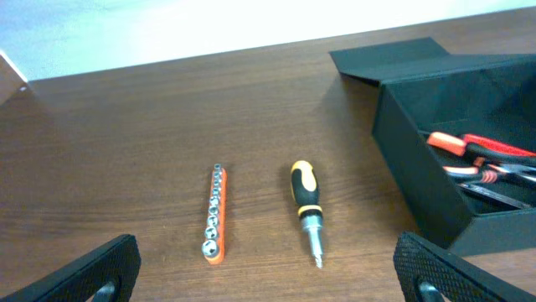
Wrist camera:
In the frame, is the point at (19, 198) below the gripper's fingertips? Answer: No
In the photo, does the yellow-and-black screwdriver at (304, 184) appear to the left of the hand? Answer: No
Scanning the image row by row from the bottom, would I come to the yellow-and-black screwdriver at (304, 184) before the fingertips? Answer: No
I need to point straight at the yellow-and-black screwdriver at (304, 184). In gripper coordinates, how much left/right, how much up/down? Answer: Right 40 mm, down 90 mm
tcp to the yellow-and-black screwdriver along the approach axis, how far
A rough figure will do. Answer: 180 mm
